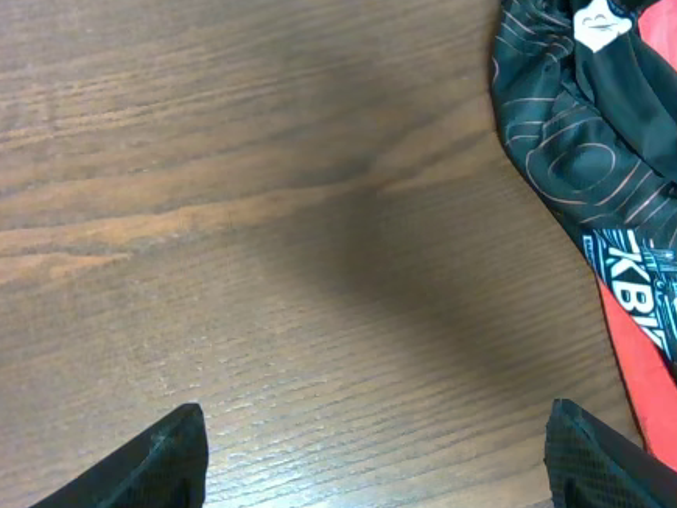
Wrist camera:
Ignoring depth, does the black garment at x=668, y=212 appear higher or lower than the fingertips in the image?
In the image, the black garment at x=668, y=212 appears higher than the fingertips.
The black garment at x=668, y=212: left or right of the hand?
Going by the photo, right.
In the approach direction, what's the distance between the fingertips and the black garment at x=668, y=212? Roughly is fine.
About 18 centimetres.
